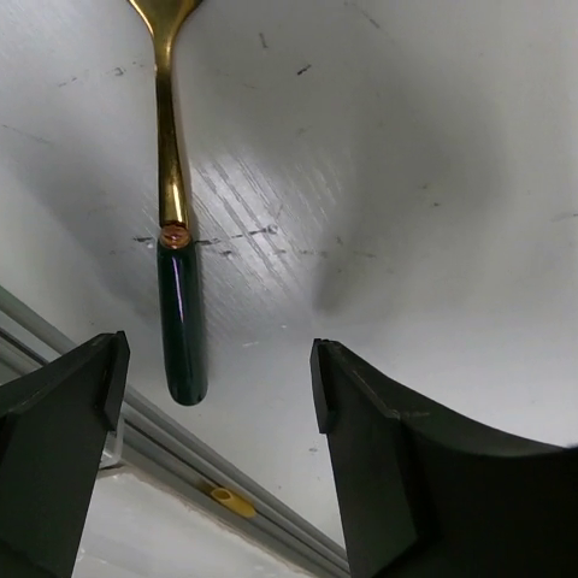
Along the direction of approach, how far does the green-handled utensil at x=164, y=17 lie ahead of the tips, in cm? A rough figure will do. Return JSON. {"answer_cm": 2}
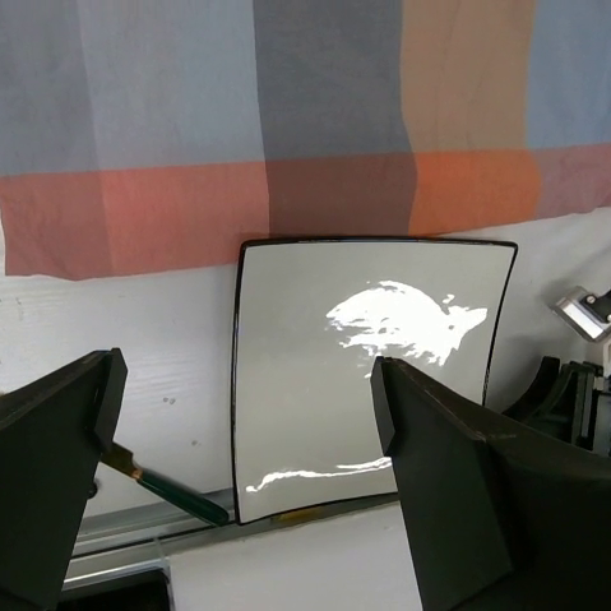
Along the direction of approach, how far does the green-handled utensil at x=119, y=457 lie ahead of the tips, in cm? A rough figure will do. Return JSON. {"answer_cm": 7}
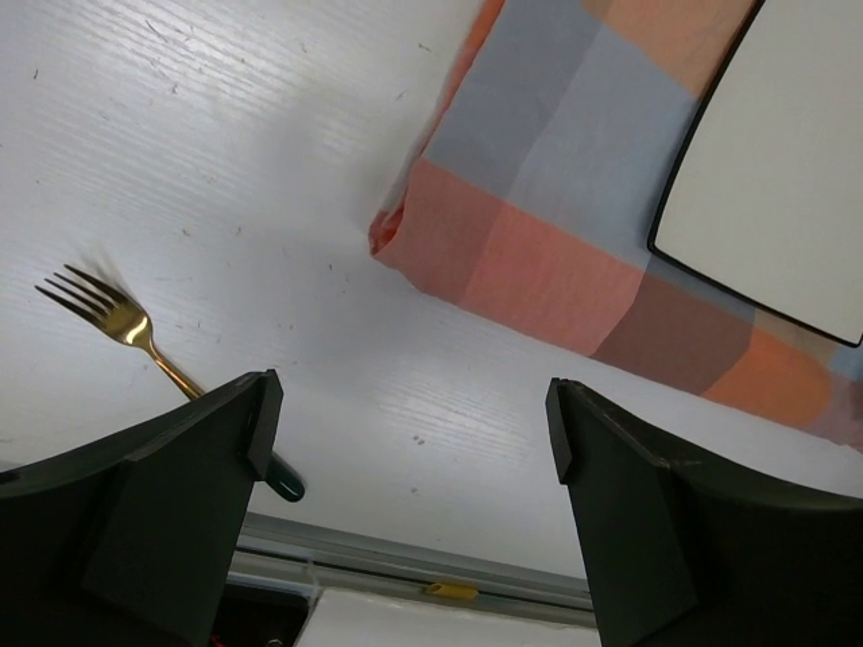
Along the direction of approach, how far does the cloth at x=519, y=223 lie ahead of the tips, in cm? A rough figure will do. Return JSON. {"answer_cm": 16}
